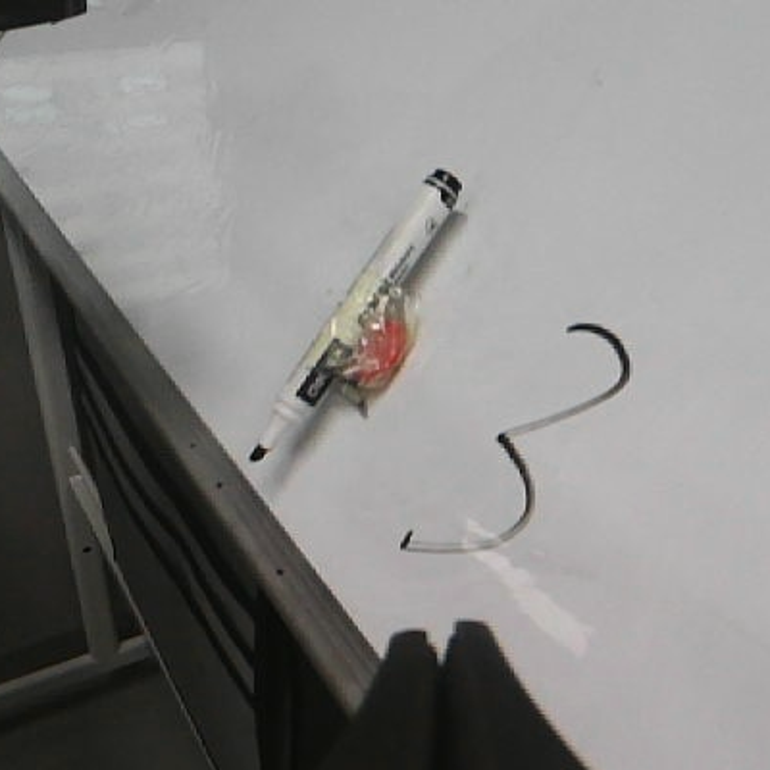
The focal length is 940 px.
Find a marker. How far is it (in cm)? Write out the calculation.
Pixel: (387, 268)
Edges: (255, 461), (452, 176)
Apparent size = sqrt((452 - 255)^2 + (461 - 176)^2) = 346 px
Actual size ≈ 13.5 cm
Distance from the camera = focal length * actual size / apparent size = 940 * 13.5 / 346 = 36.7 cm
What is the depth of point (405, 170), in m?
0.417
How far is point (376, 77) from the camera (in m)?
0.460
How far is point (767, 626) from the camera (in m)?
0.251
